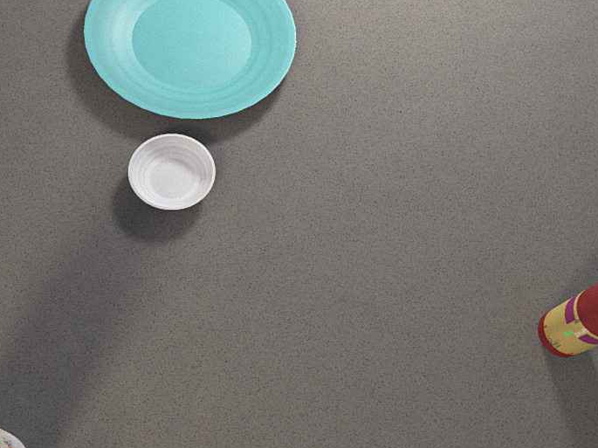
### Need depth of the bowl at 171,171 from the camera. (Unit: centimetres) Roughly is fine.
76 cm

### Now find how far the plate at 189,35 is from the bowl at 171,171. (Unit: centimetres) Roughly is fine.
20 cm

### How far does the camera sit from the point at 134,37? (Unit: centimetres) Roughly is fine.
83 cm

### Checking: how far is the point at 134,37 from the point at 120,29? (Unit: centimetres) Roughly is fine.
2 cm

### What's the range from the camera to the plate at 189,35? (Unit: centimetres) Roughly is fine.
84 cm

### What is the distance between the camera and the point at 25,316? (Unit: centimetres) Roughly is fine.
68 cm

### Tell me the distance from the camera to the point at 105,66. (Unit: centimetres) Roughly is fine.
79 cm

